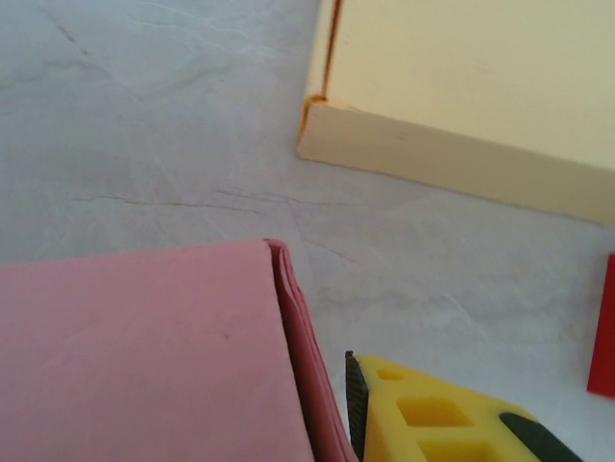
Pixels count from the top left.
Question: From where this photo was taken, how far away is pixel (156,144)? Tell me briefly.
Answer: Roughly 15.5 centimetres.

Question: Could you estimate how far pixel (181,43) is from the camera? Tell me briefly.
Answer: Maybe 16.5 centimetres.

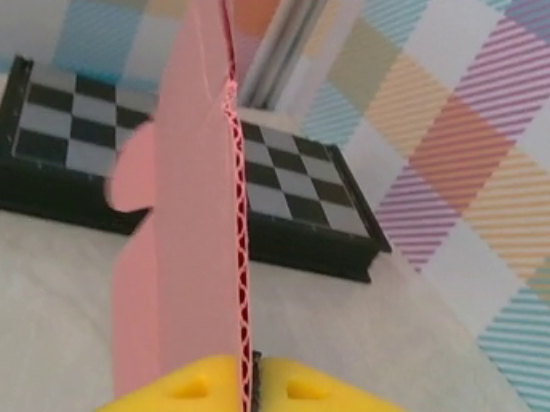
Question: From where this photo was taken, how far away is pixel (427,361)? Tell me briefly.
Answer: Roughly 54.8 centimetres.

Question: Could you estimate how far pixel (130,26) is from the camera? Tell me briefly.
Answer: Maybe 71.2 centimetres.

